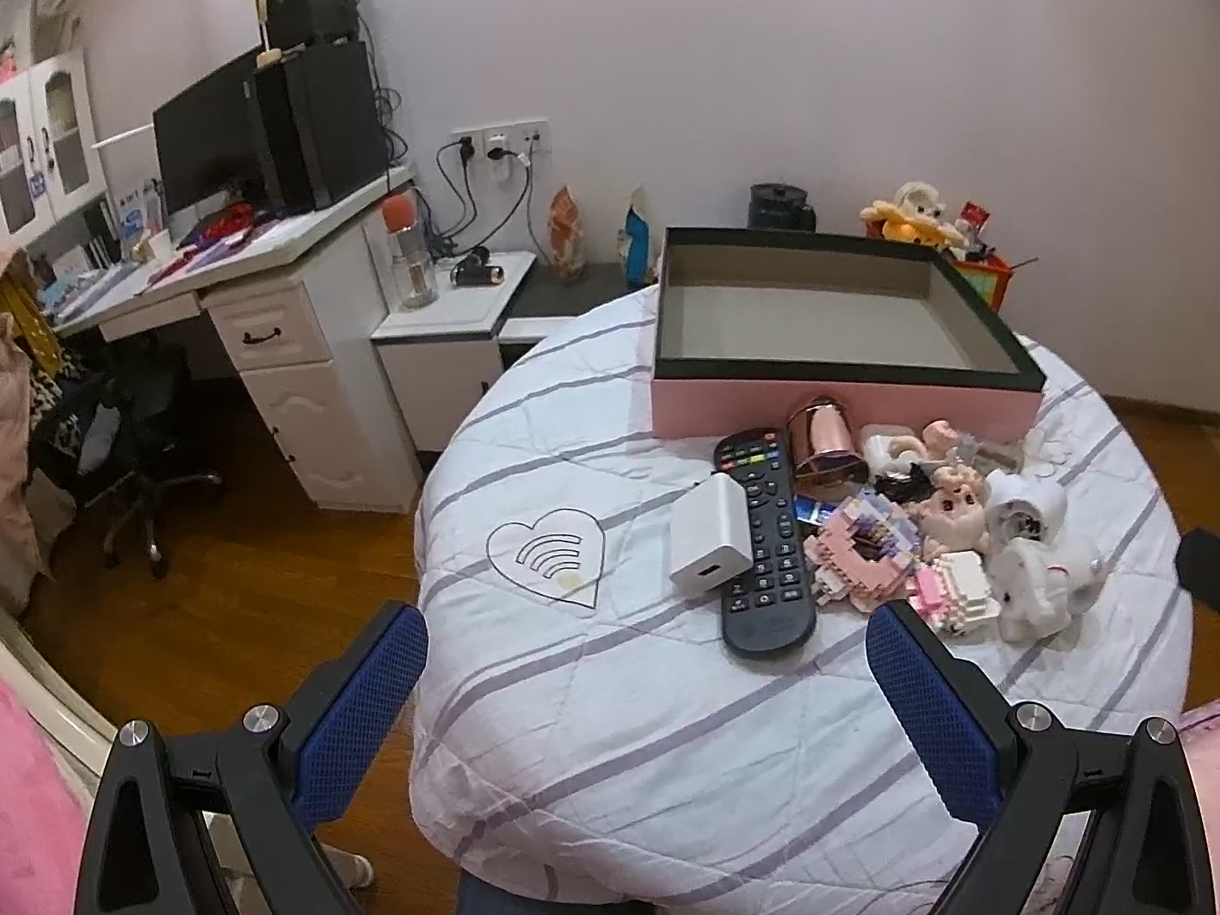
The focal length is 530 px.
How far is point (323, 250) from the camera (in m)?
0.84
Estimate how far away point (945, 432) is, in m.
0.26
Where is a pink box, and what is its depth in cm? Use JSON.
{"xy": [772, 322], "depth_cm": 44.3}
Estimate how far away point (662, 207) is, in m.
1.19
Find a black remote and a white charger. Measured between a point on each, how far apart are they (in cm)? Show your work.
Black remote: pixel (767, 606), depth ≈ 23.6 cm
White charger: pixel (709, 524), depth ≈ 25.6 cm
Gap in the image plane ≈ 4.5 cm
Depth gap = 25.6 - 23.6 = 2.0 cm
Straight-line distance = √(gap in the image plane² + depth gap²) = √(4.5² + 2.0²) = 4.9 cm
